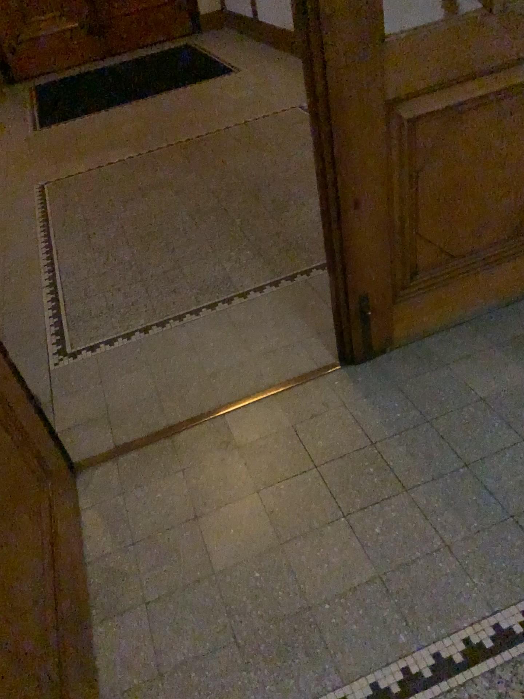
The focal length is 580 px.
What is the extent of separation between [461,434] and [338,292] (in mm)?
604

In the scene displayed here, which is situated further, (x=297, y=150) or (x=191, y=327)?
(x=297, y=150)

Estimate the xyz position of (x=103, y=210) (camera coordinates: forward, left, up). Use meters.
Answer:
(3.75, 1.02, 0.86)

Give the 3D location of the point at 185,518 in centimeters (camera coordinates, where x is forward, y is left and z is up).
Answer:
(176, 23, -54)

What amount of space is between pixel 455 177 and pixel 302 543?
4.03 feet

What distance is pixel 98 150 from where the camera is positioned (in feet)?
15.8

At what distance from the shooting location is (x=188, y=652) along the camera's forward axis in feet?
4.72

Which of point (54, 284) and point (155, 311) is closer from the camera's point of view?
point (155, 311)

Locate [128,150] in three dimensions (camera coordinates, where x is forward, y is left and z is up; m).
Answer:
(4.66, 1.07, 1.55)

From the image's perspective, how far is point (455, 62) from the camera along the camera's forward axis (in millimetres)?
1632

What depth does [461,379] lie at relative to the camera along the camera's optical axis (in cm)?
199

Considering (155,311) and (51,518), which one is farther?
(155,311)

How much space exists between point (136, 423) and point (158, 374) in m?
0.27

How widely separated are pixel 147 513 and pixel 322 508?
0.54m

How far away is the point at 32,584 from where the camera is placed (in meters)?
1.24

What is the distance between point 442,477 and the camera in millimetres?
1708

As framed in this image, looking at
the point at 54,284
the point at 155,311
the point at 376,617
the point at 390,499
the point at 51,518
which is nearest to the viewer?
the point at 376,617

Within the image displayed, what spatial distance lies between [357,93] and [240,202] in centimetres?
194

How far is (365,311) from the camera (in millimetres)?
2039

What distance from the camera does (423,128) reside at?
67.7 inches

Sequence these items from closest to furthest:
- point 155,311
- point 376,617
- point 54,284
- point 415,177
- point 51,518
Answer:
point 376,617, point 51,518, point 415,177, point 155,311, point 54,284

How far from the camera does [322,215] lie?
1.77m

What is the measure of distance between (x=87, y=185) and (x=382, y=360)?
2.89 m
